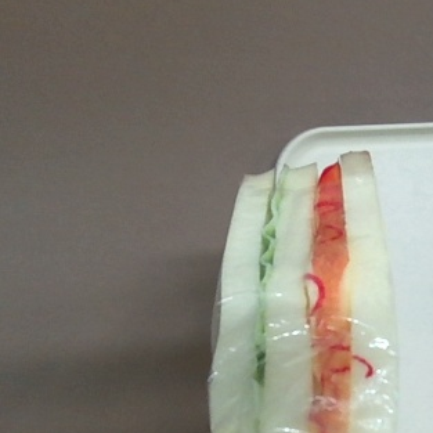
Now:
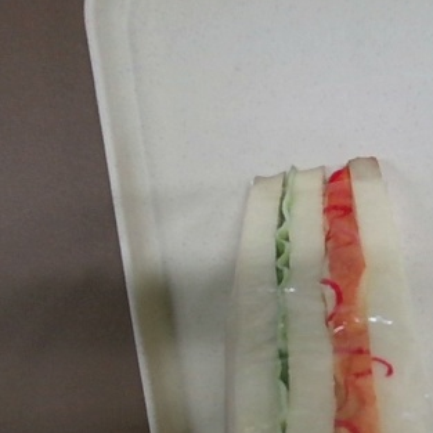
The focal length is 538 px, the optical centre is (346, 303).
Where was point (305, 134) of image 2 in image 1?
[390, 239]
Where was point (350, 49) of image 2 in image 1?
[417, 195]
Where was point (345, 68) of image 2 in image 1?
[413, 205]
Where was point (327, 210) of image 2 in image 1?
moved
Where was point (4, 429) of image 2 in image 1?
[200, 407]
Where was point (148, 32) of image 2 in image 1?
hidden
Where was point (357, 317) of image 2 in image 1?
moved
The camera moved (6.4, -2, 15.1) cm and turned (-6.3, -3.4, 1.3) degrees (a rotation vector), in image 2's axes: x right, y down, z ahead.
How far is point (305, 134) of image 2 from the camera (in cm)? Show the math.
In image 1: (390, 239)
Lens distortion: small
Corrected for the turn = (390, 239) rotated by (6.3, 3.4, -1.3) degrees = (421, 176)
Shift in x = 421 − 305 = 116 px
Pixels from centre = 421 − 346 = 75 px
Depth = (focal length × move right − pixels from centre × move ahead) ÷ shift = (538 × 6.4 − 75 × 15.1) ÷ 116 = (3443.2 − 1132.5) ÷ 116 = 2310.7 ÷ 116 = 19.9 cm
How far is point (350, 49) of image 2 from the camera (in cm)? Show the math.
In image 1: (417, 195)
Lens distortion: small
Corrected for the turn = (417, 195) rotated by (6.3, 3.4, -1.3) degrees = (449, 128)
Shift in x = 449 − 350 = 99 px
Pixels from centre = 449 − 346 = 103 px
Depth = (focal length × move right − pixels from centre × move ahead) ÷ shift = (538 × 6.4 − 103 × 15.1) ÷ 99 = (3443.2 − 1555.3) ÷ 99 = 1887.9 ÷ 99 = 19.1 cm
